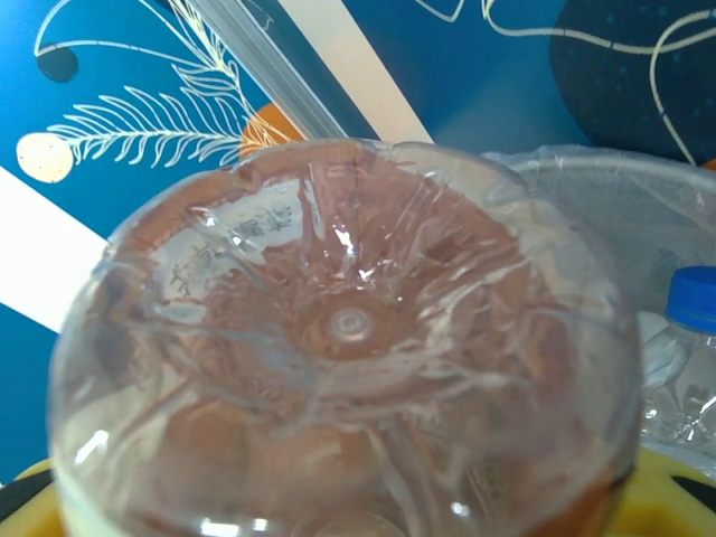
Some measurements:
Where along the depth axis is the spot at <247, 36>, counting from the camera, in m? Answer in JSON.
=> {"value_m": 0.465}
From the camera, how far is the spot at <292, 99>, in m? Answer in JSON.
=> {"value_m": 0.514}
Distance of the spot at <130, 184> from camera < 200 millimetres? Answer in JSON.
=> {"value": false}
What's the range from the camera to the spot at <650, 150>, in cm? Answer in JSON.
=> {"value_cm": 18.1}
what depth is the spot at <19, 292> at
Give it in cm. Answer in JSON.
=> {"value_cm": 48.3}
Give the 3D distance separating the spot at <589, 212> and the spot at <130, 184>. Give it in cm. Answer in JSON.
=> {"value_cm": 46.5}
